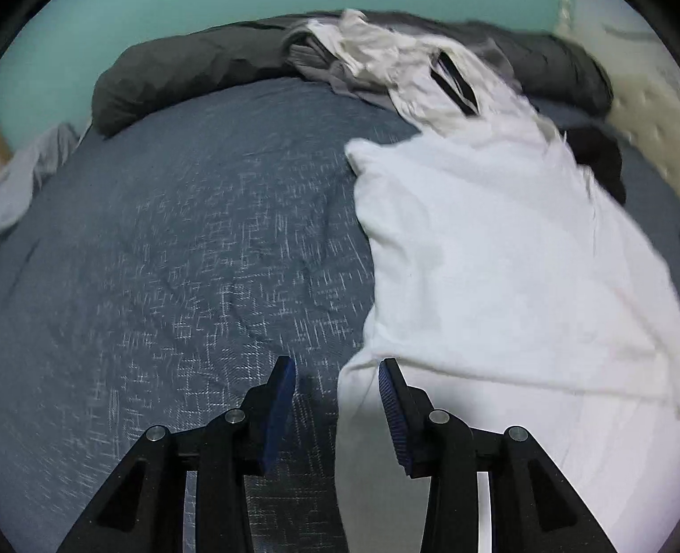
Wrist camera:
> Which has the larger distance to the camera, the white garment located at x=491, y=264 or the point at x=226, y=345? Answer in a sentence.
Ranking the white garment located at x=491, y=264 and the point at x=226, y=345 by depth, the farther comes out as the white garment located at x=491, y=264.
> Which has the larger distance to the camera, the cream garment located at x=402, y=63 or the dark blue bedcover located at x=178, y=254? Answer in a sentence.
Ranking the cream garment located at x=402, y=63 and the dark blue bedcover located at x=178, y=254 by depth, the farther comes out as the cream garment.
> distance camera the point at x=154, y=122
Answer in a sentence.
The camera sees the point at x=154, y=122 at a depth of 454 millimetres.
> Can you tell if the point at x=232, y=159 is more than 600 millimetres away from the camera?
No.
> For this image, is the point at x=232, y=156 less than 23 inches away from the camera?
Yes.
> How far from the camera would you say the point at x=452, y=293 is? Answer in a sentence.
The range from the camera to the point at x=452, y=293 is 171 millimetres.
